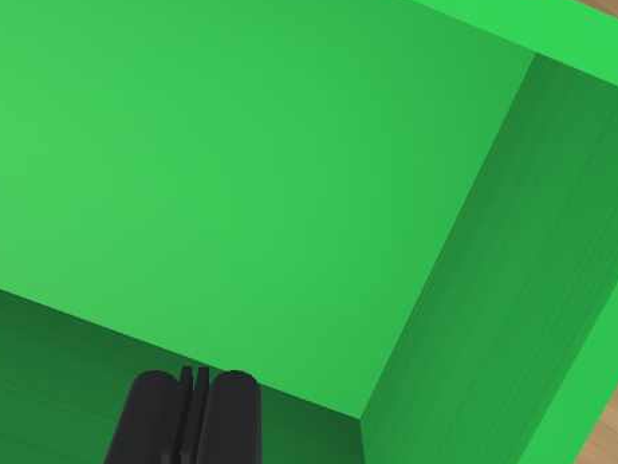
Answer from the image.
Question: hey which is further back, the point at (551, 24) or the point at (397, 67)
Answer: The point at (397, 67)

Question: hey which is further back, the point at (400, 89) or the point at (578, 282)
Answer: The point at (400, 89)

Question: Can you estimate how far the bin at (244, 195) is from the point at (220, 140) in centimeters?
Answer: Approx. 1.3 cm

